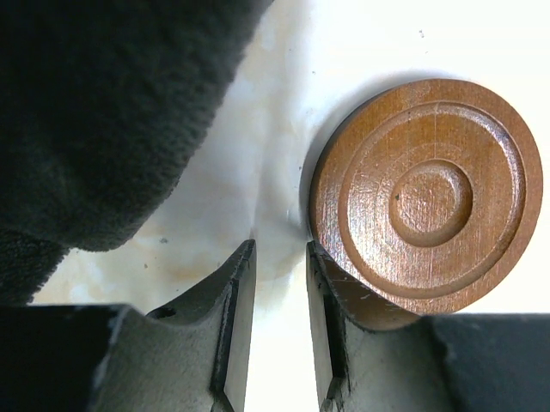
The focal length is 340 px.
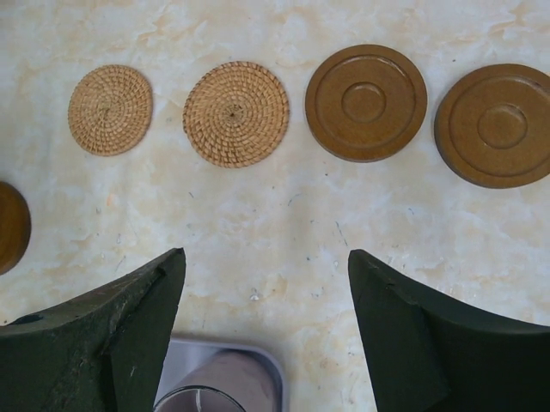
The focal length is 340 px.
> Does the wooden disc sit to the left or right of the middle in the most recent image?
left
